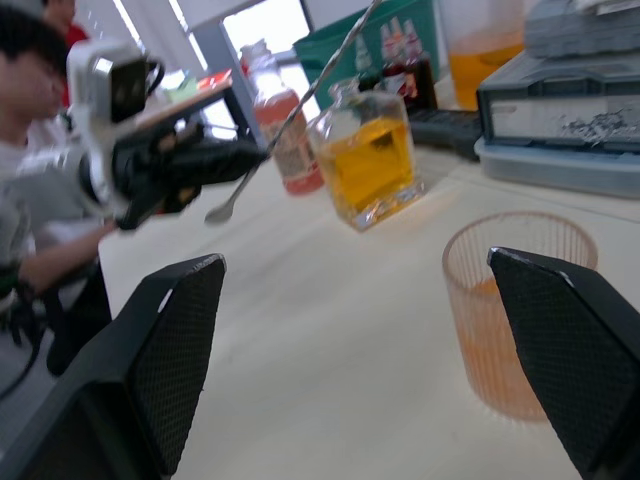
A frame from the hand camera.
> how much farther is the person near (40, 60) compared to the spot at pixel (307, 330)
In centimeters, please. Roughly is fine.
51 cm
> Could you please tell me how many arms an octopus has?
Eight arms
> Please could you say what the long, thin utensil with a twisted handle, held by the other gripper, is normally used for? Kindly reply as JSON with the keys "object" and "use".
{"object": "long-handled spoon", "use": "stirring drinks"}
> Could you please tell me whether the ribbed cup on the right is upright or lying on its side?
The ribbed cup is standing upright.
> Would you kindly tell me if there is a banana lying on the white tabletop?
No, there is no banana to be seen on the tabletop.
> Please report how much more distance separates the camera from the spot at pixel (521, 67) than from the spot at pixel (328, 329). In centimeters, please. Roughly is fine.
7 cm
